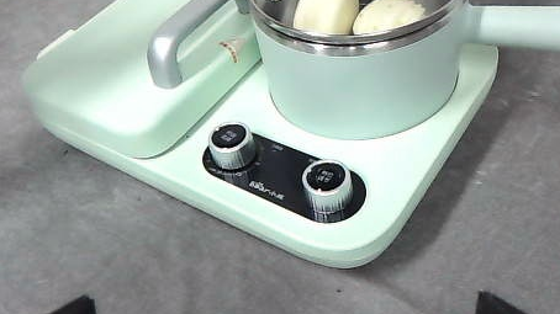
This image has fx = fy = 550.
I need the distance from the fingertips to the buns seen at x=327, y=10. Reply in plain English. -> Something like 0.332 meters.
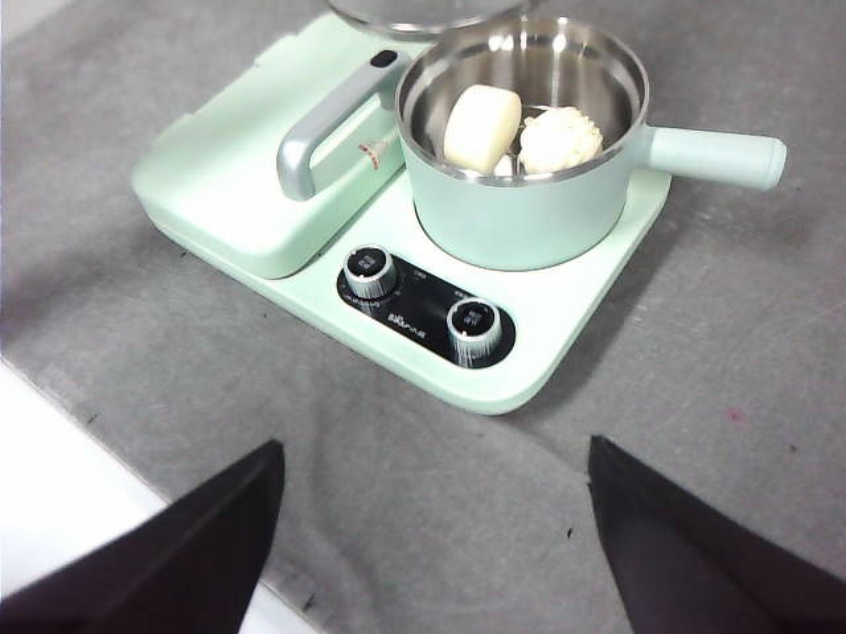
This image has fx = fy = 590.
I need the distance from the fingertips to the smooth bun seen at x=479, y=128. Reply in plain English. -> Something like 0.307 meters.
